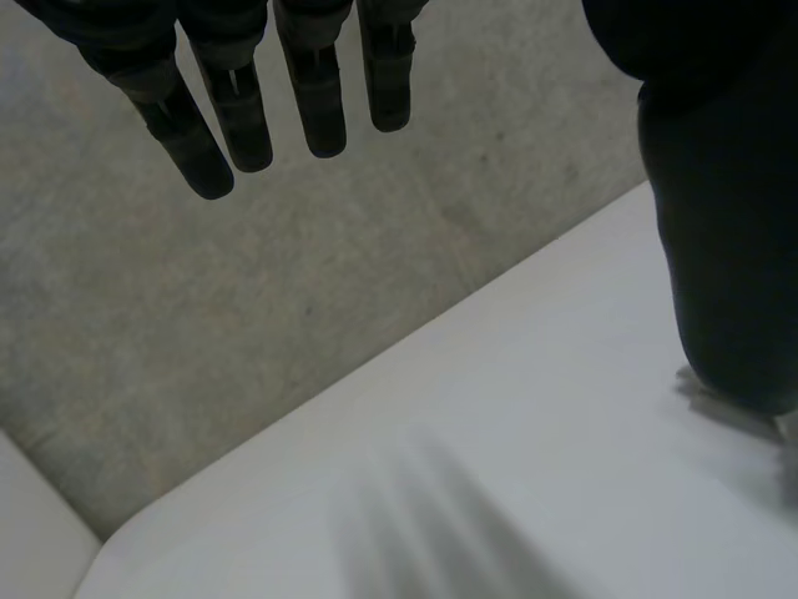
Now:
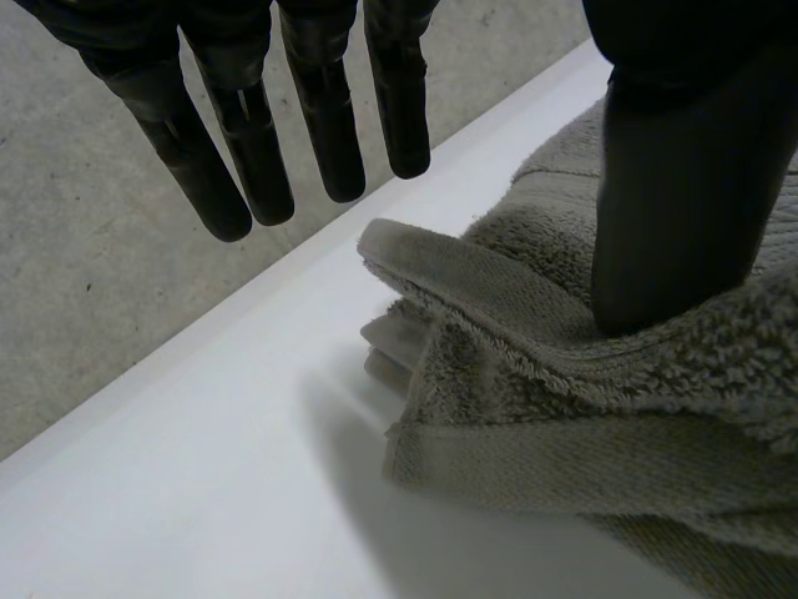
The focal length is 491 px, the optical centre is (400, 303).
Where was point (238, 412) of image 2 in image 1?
[541, 434]
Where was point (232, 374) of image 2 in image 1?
[501, 401]
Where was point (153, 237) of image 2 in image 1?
[364, 271]
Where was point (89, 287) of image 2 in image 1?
[309, 311]
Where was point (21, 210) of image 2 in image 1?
[269, 242]
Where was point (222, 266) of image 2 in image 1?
[416, 301]
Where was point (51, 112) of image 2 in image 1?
[302, 163]
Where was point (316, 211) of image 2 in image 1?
[499, 257]
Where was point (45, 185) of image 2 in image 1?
[289, 222]
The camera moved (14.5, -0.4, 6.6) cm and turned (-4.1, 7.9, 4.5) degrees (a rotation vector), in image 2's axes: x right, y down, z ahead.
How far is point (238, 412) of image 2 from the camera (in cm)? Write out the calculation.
Match in image 1: (541, 434)
Lens distortion: small
With the camera's turn undone = (541, 434) rotated by (4.1, -7.9, -4.5) degrees = (476, 385)
Shift in x = 476 - 238 = 238 px
Pixels from centre = 476 - 400 = 76 px
Depth = (focal length × move right - pixels from centre × move ahead) / shift = (491 × 14.5 - 76 × 6.6) / 238 = (7119.5 - 501.6) / 238 = 6617.9 / 238 = 27.8 cm
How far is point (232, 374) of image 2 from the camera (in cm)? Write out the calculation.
Match in image 1: (501, 401)
Lens distortion: small
With the camera's turn undone = (501, 401) rotated by (4.1, -7.9, -4.5) degrees = (437, 358)
Shift in x = 437 - 232 = 205 px
Pixels from centre = 437 - 400 = 37 px
Depth = (focal length × move right - pixels from centre × move ahead) / shift = (491 × 14.5 - 37 × 6.6) / 205 = (7119.5 - 244.2) / 205 = 6875.3 / 205 = 33.5 cm
